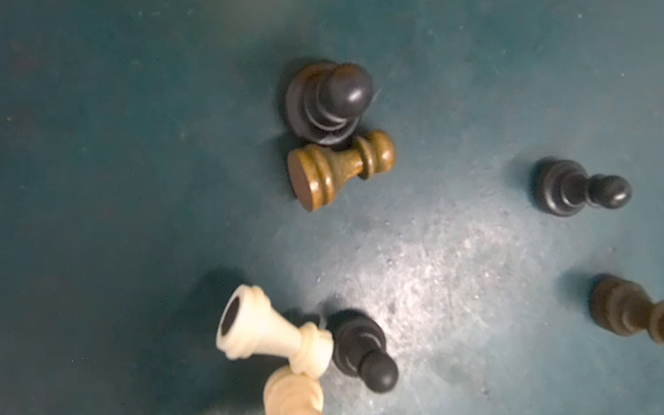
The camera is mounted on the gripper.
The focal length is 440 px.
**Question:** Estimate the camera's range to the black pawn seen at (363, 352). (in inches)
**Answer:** 4.4 in.

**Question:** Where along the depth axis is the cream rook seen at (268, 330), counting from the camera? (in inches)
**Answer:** 4.2 in.

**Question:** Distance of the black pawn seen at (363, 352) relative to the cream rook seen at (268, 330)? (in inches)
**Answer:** 1.0 in.

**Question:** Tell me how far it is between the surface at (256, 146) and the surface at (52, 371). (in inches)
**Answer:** 2.9 in.

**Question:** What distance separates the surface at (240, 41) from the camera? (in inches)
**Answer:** 4.4 in.

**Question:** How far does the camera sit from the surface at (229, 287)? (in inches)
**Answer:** 4.6 in.

